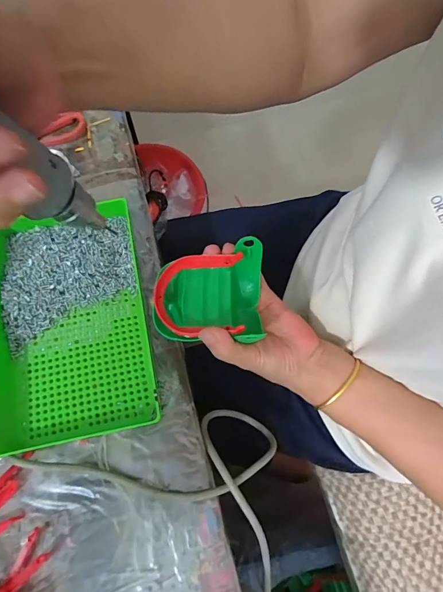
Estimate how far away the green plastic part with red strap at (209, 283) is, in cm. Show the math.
Edges: (154, 290), (260, 290)
Real span ≈ 9.7 cm
Span in pixels = 260 - 154 = 106 px
Focal length ≈ 350 px
Distance from the camera = focal length × real span / span in pixels = 350 × 9.7 / 106 = 32.0 cm
